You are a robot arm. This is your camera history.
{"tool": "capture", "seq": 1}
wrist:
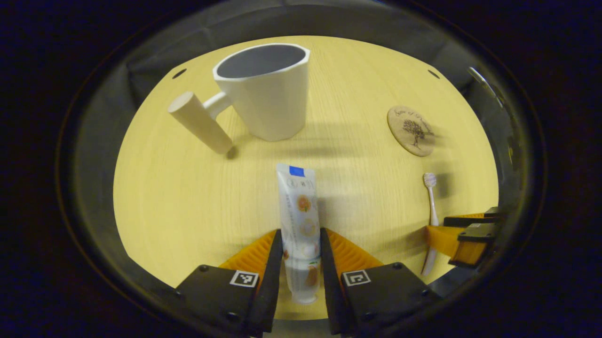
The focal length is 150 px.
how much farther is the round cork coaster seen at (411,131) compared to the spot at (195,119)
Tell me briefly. Approximately 3.8 inches.
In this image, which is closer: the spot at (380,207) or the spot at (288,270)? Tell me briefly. Should be the spot at (288,270).
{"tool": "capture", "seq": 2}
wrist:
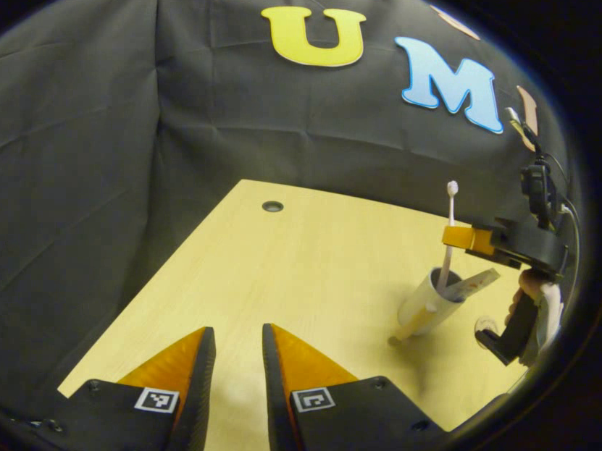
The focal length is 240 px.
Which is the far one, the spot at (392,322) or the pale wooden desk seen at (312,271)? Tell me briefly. The pale wooden desk seen at (312,271) is further.
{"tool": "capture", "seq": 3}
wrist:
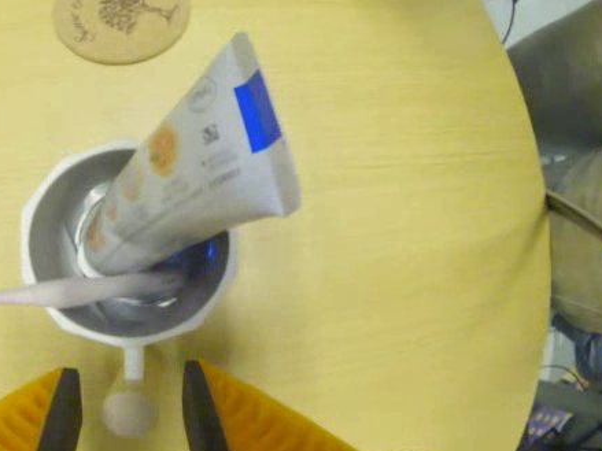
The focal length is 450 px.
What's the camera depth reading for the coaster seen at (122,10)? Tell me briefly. Close to 9.1 inches.
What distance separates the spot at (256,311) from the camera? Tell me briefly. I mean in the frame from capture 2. The spot at (256,311) sits about 13.6 inches away.
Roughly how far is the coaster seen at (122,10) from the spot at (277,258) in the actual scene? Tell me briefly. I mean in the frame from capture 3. My estimate is 7.9 inches.
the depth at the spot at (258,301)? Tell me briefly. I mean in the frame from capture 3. Its depth is about 9.8 inches.
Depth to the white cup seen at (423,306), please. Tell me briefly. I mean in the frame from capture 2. The white cup seen at (423,306) sits about 11.9 inches away.
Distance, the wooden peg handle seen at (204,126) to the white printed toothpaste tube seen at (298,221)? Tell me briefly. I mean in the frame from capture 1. ~4.5 inches
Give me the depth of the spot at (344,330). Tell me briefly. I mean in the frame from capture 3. Roughly 10.4 inches from the viewpoint.
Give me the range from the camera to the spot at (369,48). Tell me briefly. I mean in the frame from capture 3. It's roughly 11.1 inches from the lens.
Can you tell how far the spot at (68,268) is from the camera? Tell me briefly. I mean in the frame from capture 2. Roughly 17.2 inches.
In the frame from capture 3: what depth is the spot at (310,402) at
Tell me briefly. That's 10.1 inches.
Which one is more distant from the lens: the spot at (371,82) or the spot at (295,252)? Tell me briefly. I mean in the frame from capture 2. The spot at (371,82) is more distant.
